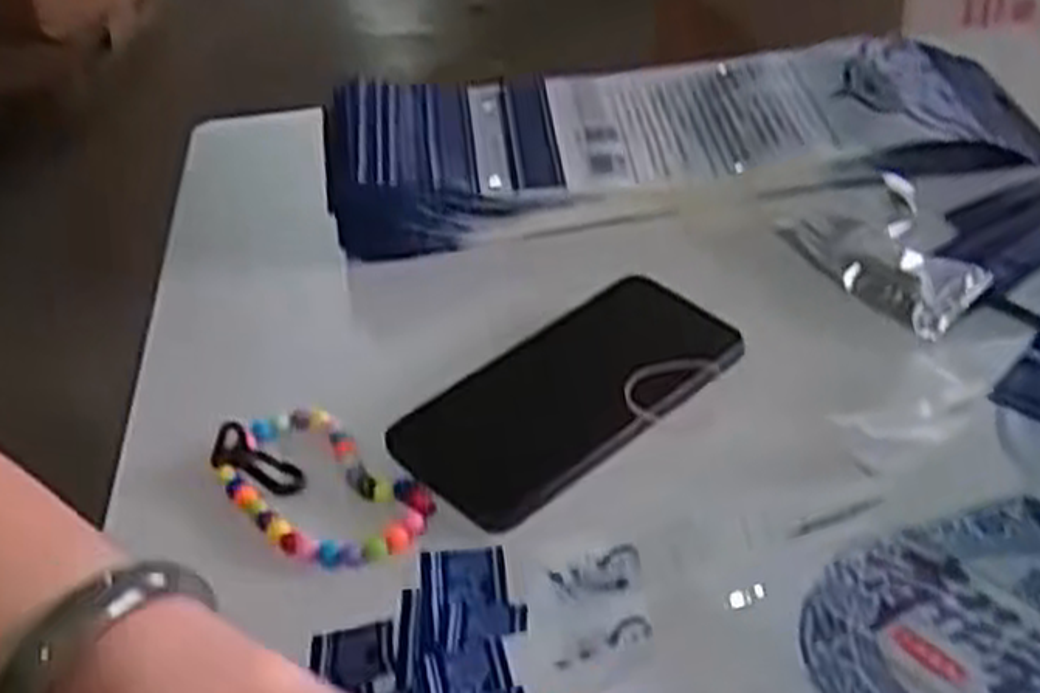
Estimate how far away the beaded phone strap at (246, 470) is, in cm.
51.5
